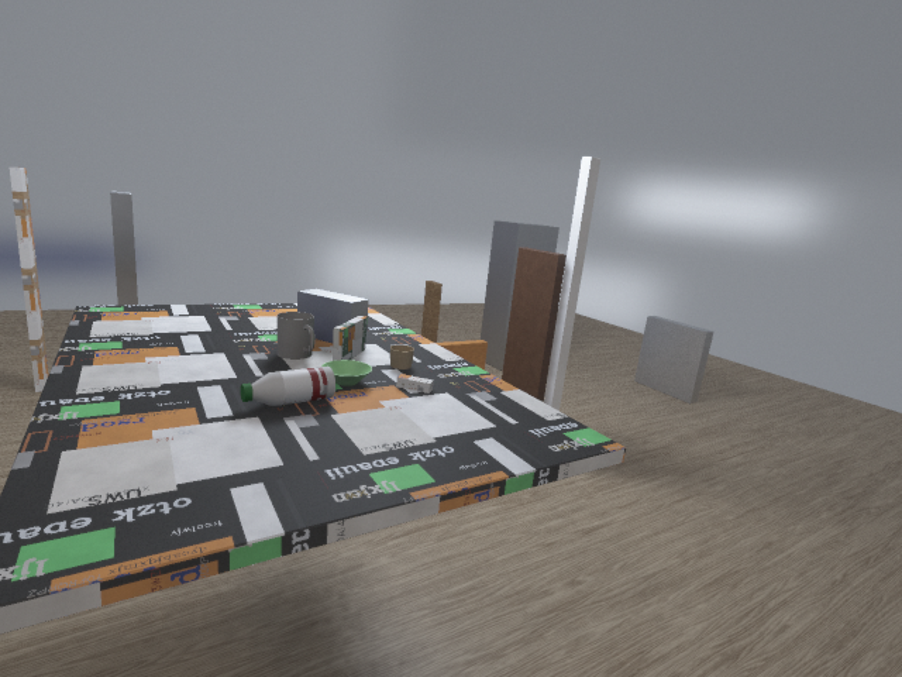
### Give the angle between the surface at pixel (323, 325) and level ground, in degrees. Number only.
90

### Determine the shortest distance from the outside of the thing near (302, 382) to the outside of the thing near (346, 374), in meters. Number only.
0.019

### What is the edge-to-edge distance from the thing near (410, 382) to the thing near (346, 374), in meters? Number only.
0.051

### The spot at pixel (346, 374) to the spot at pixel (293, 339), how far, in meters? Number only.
0.163

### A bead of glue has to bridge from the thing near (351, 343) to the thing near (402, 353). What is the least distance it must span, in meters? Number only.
0.089

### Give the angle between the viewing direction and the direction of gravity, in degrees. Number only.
76

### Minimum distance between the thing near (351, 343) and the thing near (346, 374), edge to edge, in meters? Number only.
0.049

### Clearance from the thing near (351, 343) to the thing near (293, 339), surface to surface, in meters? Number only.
0.040

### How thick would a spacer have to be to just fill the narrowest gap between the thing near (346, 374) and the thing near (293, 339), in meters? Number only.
0.086

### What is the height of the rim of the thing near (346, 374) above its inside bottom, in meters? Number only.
0.023

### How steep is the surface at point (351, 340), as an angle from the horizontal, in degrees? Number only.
90

